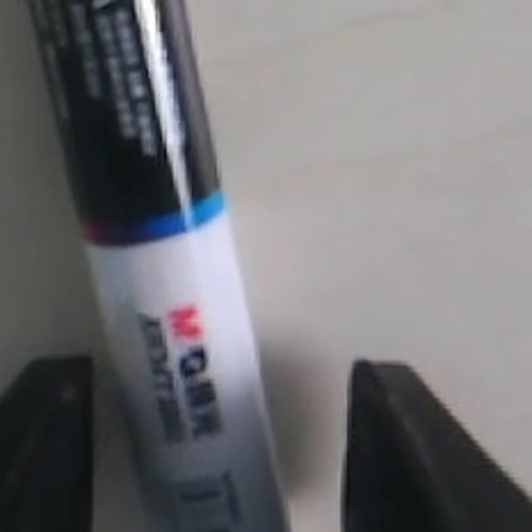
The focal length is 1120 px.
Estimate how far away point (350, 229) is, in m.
0.12
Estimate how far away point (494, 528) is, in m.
0.09
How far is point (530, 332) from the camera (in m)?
0.12
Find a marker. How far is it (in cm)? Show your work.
Position in the image: (142, 172)
Edge pixels: (76, 210), (219, 177)
Span in the image = sqrt((219 - 76)^2 + (210 - 177)^2) = 147 px
Physical span ≈ 1.4 cm
Distance = focal length * physical span / span in the image = 1120 * 1.4 / 147 = 10.7 cm
